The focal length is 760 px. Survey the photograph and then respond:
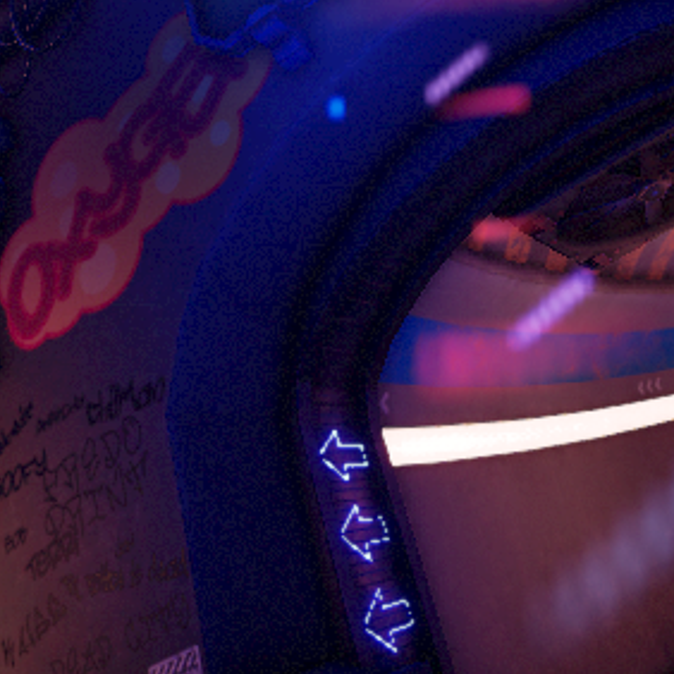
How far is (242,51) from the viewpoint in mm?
12247

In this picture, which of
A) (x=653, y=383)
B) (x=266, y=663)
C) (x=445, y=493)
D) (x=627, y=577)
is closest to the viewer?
(x=266, y=663)

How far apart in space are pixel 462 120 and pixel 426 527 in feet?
29.0

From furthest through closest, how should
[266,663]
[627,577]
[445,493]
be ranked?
[627,577], [445,493], [266,663]

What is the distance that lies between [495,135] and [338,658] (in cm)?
869

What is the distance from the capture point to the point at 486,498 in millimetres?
19376

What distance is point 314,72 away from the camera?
39.0 feet

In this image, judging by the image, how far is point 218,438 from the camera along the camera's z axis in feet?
43.3

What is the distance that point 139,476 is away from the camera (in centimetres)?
1274

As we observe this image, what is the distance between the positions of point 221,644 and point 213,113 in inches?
309

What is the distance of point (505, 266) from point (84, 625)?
11.1m

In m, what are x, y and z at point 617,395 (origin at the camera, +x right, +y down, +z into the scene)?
(9.19, 1.93, 24.66)

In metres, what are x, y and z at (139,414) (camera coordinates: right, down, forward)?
(-2.83, 1.02, 12.97)

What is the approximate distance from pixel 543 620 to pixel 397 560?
218 inches

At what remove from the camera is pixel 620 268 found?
74.0 ft

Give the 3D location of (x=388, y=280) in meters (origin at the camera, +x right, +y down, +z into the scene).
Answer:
(1.08, -1.17, 15.64)

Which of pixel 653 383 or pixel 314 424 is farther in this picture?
pixel 653 383

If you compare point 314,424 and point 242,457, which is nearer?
point 242,457

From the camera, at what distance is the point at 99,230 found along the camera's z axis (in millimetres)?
14366

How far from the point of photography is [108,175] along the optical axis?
14.5m

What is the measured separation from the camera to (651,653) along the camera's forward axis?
20.7 metres

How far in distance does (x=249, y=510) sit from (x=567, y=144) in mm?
8484

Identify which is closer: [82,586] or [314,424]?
[82,586]
